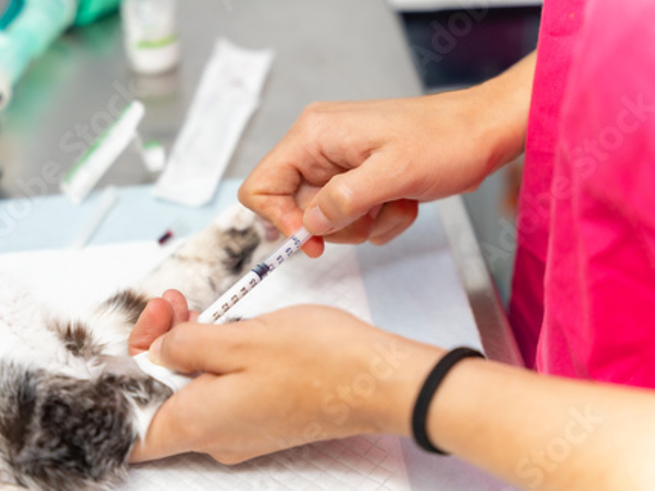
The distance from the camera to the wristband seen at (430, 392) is 0.540 meters.
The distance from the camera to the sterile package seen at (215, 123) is 0.839 meters.
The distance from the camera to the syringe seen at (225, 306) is 0.635 meters.
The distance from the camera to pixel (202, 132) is 0.834 meters.
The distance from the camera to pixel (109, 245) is 0.733 meters.
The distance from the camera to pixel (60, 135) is 0.836 meters.
